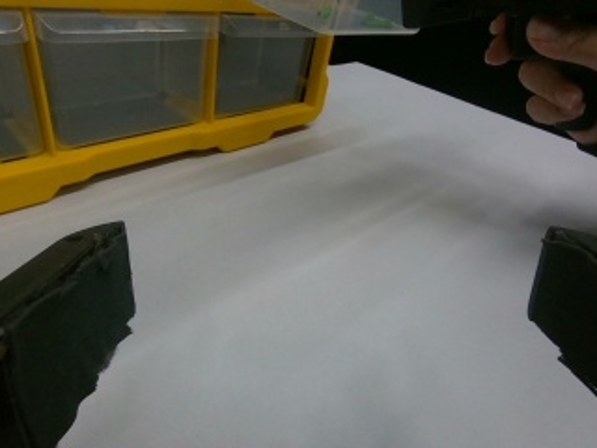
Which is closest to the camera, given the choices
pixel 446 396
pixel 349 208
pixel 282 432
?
pixel 282 432

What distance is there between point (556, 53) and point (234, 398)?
25.8cm

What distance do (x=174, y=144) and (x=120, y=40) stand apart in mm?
85

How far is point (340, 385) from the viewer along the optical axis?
0.18 m

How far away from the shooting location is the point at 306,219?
0.937 ft

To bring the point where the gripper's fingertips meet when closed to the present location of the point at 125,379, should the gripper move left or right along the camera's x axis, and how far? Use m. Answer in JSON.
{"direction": "left", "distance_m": 0.080}

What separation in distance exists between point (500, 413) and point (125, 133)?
279 millimetres

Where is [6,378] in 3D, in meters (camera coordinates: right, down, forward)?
(-0.041, 0.022, 0.056)

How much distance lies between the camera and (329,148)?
0.39 meters

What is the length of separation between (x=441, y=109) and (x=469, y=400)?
1.490 feet

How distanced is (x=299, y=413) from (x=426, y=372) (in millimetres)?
69

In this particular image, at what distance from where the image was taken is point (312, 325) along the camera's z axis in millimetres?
208

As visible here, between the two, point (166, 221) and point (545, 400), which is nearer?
point (545, 400)

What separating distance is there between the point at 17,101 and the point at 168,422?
0.19 meters

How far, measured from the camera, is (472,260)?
0.28 metres

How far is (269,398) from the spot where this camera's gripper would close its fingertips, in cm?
9.1

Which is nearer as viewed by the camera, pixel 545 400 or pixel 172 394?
pixel 172 394

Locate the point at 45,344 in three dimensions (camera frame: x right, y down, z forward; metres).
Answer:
(-0.040, 0.019, 0.063)

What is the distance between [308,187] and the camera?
0.32 metres

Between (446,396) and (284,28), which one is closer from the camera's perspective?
(446,396)

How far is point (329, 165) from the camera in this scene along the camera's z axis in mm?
360

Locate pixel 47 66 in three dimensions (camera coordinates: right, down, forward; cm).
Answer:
(-14.0, -8.8, 22.2)

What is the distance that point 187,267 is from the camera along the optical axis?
8.88 inches

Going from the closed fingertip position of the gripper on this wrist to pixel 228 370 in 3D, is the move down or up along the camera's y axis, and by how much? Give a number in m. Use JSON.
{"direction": "down", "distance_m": 0.057}

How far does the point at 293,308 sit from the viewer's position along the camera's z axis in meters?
0.21

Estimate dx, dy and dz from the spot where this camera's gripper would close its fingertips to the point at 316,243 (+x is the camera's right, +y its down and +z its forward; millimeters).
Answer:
(3, 5, 151)

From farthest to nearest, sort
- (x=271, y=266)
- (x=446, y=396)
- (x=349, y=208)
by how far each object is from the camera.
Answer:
(x=349, y=208) > (x=271, y=266) > (x=446, y=396)
